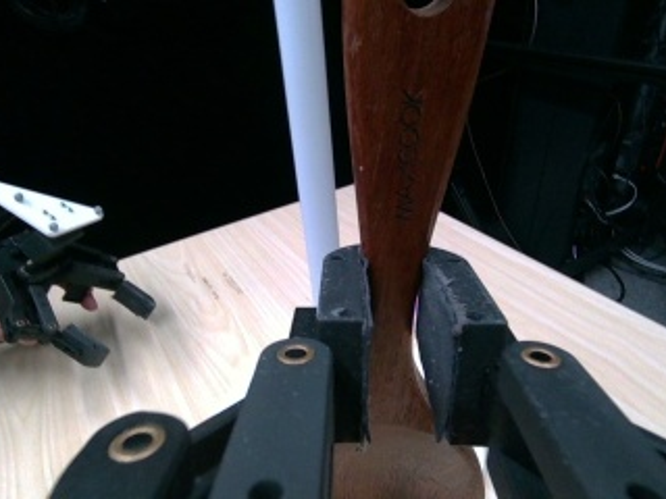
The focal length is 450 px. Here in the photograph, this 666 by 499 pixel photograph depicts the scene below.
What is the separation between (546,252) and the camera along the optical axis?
1369mm

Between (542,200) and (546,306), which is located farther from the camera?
(542,200)

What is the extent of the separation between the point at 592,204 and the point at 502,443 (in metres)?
1.52

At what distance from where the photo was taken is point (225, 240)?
2.029 ft

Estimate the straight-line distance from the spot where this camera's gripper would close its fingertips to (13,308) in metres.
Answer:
0.36

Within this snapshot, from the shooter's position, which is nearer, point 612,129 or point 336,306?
point 336,306

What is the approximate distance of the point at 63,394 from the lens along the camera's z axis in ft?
1.36

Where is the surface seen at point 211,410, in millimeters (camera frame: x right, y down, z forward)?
(-102, 136, 384)

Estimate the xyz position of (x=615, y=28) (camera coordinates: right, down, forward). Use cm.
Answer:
(63.6, -50.0, 99.2)

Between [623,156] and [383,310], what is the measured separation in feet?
5.38

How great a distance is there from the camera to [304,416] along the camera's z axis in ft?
0.18

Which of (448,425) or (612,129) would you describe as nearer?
(448,425)

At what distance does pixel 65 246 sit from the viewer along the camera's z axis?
416 mm

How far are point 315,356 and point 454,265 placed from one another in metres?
0.04

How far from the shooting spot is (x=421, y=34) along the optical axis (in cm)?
6.6

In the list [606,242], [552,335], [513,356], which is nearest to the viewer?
[513,356]

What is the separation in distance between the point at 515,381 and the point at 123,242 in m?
1.18

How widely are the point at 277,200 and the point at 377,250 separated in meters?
1.24

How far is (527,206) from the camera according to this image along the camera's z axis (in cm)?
136.1

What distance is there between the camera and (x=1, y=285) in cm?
36.4

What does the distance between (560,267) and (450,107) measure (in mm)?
1448

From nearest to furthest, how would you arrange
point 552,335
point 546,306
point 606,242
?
point 552,335 < point 546,306 < point 606,242

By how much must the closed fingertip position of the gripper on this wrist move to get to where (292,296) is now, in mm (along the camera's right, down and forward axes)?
(-57, 45, 393)

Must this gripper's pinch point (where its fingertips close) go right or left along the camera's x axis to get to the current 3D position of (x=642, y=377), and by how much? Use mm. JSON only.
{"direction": "right", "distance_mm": 251}

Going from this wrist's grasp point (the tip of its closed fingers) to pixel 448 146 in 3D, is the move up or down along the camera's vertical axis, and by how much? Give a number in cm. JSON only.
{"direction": "up", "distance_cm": 2.4}

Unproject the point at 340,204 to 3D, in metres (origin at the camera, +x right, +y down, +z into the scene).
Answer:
(0.012, -0.067, 0.679)

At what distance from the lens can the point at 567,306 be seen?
17.88 inches
